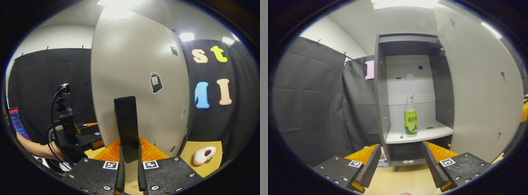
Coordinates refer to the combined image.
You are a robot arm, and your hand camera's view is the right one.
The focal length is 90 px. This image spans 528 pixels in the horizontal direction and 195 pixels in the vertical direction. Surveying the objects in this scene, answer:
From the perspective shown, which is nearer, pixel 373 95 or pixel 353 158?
pixel 353 158

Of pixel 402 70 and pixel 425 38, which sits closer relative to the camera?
pixel 425 38

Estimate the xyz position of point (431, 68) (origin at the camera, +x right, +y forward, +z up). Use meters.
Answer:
(0.284, 0.660, 0.285)

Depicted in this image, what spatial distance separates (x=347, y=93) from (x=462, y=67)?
1.23 m

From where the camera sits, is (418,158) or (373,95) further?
(373,95)

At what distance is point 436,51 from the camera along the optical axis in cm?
48.6

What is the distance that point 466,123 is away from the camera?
0.894 feet

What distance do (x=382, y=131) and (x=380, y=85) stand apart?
0.24 metres

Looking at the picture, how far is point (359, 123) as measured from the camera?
3.200 ft

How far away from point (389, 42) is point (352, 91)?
87.4 cm

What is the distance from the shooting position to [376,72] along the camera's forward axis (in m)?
0.36

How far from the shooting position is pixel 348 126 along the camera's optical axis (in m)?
0.96

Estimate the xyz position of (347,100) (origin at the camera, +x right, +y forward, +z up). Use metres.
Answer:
(-0.683, 1.022, -0.038)

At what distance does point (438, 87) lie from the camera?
57.6cm

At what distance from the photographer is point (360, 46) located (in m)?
2.40

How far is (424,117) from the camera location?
0.67 meters

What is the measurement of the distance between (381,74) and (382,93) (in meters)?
0.12
